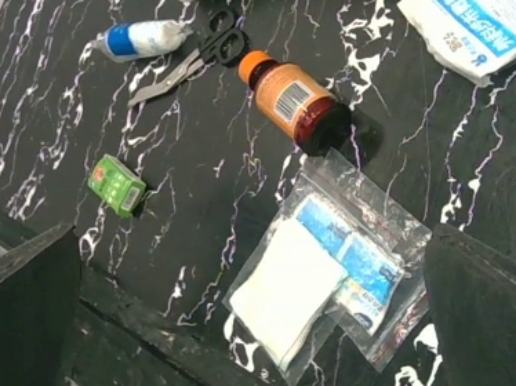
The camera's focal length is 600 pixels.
Suppose someone exchanges the positions of the small green packet located at <113, 182> and the scissors; where would the scissors sit relative to the small green packet located at <113, 182> in the photo, right or left?
Left

Would shifting the scissors a little to the right in the picture bring it closer to the orange-capped bottle located at <300, 106> there?
Yes

If an object at the centre and the small green packet located at <113, 182> were listed from right to left, would the small green packet located at <113, 182> be listed after or before the centre object?
After

Moving your eyes downward from the top of the picture, which do you hit first: the orange-capped bottle located at <300, 106> or the scissors?
The scissors

